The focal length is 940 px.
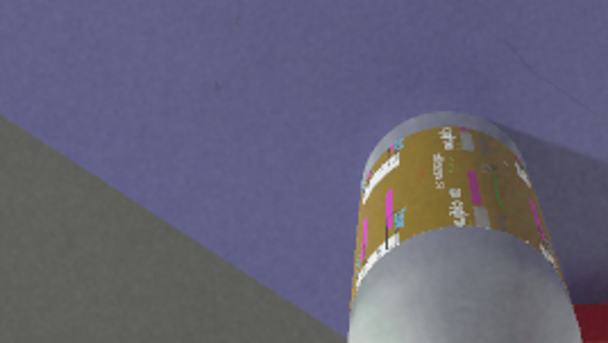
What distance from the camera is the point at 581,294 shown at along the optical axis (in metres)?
0.325

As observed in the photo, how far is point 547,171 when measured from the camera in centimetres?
30.9

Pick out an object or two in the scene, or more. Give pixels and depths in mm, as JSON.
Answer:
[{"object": "bottle", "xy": [459, 321], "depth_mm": 200}]

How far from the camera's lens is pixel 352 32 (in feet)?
0.979

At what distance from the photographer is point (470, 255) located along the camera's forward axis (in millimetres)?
211
